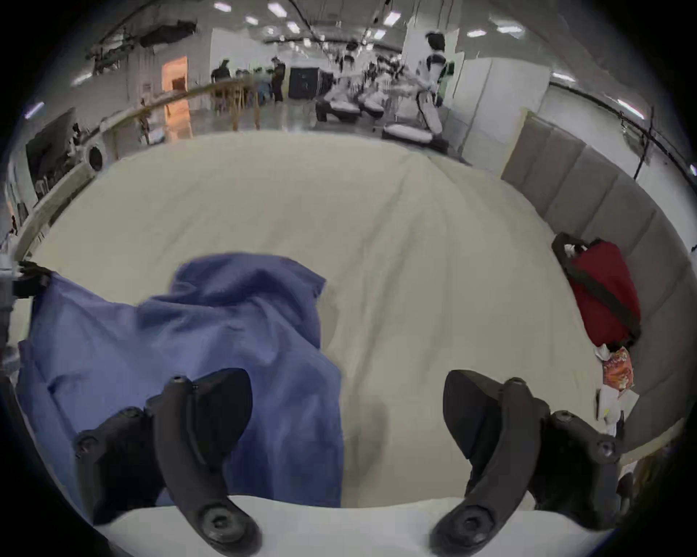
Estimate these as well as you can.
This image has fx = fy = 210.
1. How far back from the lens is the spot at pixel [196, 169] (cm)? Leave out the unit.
35.1
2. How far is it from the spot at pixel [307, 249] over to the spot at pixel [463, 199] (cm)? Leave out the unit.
37.6
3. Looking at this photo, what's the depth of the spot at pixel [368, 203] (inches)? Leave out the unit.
12.2
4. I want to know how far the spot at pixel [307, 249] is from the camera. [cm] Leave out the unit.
23.0
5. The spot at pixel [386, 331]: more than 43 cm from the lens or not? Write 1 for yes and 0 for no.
0
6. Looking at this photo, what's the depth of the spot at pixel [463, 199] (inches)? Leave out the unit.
15.6
